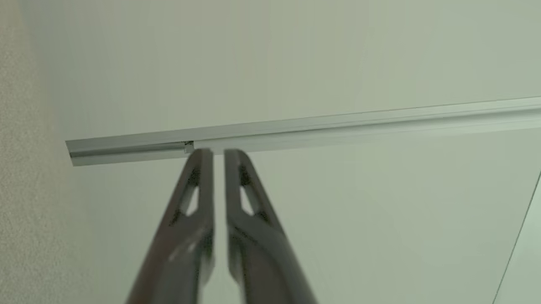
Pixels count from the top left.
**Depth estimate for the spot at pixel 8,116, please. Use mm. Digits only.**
304

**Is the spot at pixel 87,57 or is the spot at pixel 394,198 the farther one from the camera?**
spot at pixel 394,198

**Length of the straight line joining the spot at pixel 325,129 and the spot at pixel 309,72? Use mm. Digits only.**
126

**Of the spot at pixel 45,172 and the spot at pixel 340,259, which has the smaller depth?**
spot at pixel 45,172

